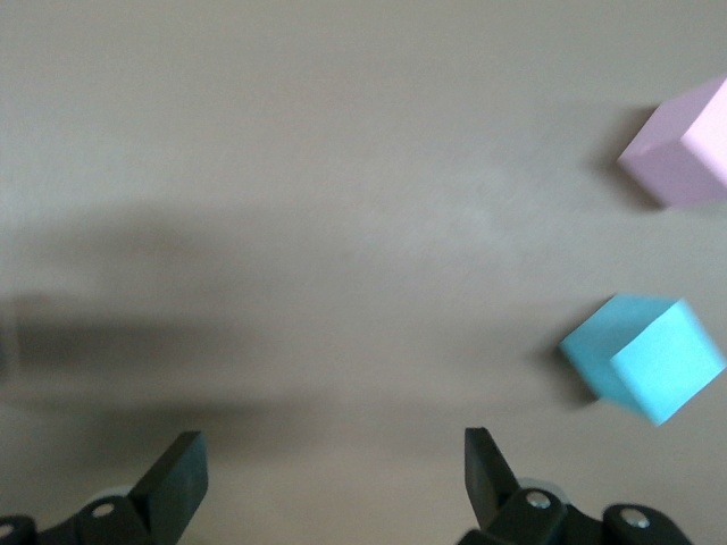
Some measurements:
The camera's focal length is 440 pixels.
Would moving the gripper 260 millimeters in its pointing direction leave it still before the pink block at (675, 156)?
No.
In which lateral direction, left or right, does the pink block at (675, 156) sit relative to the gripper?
I'd say right.
